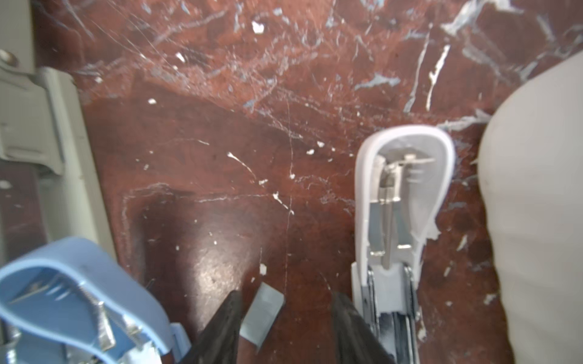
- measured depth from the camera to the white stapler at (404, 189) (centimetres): 7.8
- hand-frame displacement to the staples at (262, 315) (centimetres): left by 0.9, down by 1.2, forward by 0.1
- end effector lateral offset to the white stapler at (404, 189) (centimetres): right by 4.7
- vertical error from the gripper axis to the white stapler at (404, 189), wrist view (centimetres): up by 5.1
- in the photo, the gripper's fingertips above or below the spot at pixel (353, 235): below
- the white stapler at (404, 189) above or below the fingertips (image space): above
